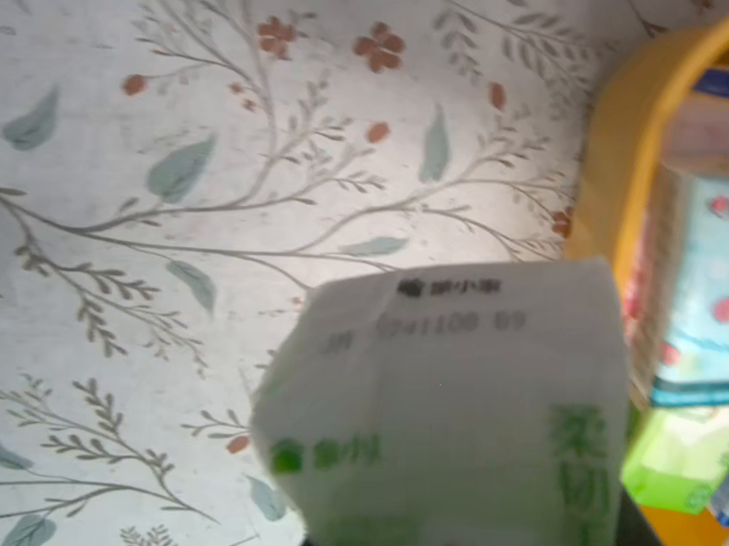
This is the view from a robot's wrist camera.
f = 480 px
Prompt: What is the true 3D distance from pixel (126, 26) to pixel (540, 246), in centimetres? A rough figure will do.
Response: It's about 17 centimetres.

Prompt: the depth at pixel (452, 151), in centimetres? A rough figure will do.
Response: Somewhere near 19 centimetres.

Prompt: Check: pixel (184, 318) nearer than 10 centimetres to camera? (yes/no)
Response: no

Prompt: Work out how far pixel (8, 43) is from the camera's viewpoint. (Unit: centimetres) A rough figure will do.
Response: It's roughly 18 centimetres from the lens.

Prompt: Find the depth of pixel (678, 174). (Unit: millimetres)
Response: It's roughly 112 millimetres from the lens.

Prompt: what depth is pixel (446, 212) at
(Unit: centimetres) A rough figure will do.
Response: Around 20 centimetres.

